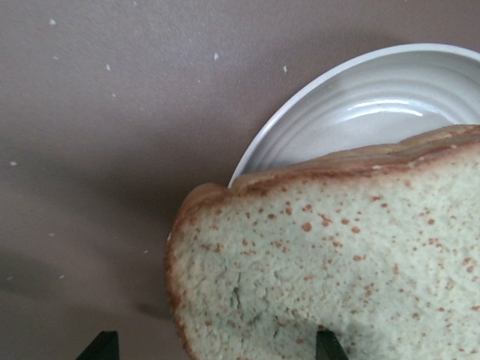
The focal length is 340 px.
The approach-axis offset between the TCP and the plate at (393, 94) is 21 mm.
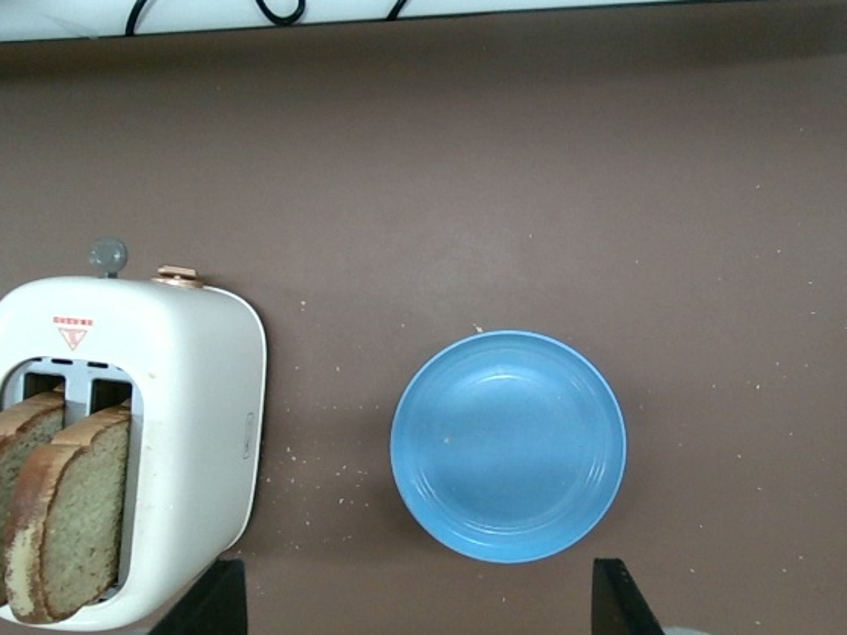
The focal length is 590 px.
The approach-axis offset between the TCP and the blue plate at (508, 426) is 346 mm.
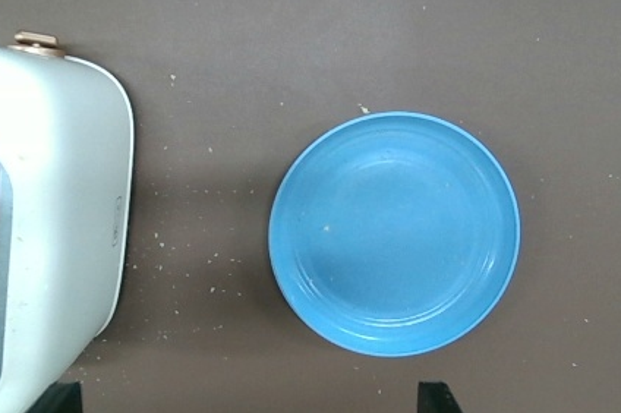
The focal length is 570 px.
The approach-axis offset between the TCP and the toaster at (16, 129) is 139 mm.
